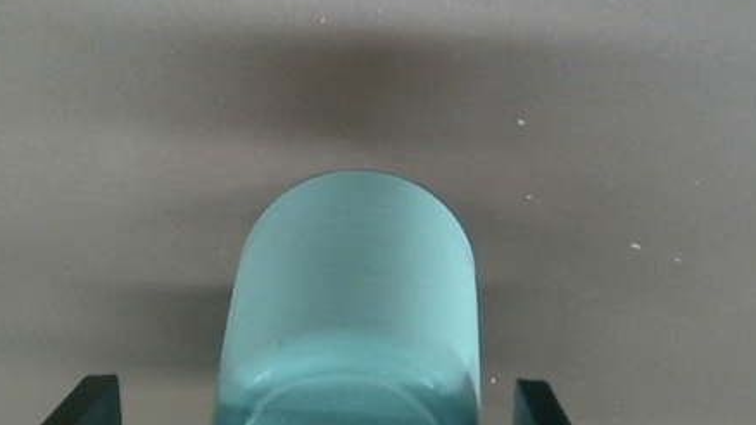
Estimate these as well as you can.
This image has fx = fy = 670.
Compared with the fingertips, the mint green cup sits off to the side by 0.007 m right.
